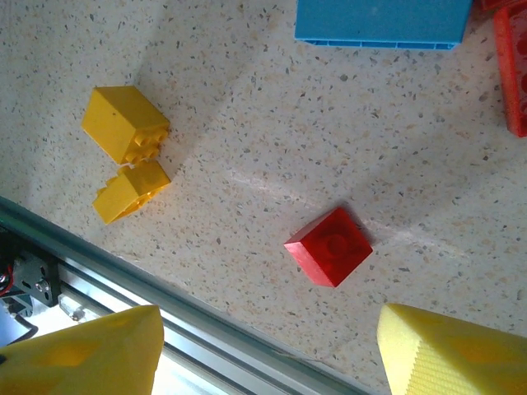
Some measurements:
Left or right of the gripper: the red lego at (330, 246)?
A. left
B. right
=> B
how far ahead along the gripper direction is the red lego at (330, 246)
A. 13.1 cm
B. 4.7 cm
C. 2.8 cm
D. 7.8 cm
=> D
